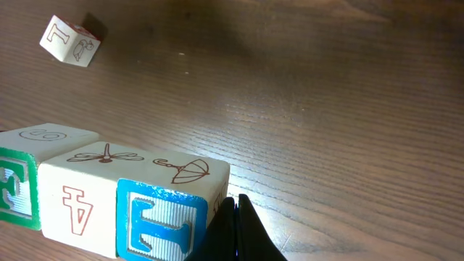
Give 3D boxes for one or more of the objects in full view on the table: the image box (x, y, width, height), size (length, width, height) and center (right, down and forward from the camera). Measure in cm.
white alphabet block: [40, 15, 60, 52]; [3.4, 3.3, 3.0]; [-14.6, -8.2, 21.7] cm

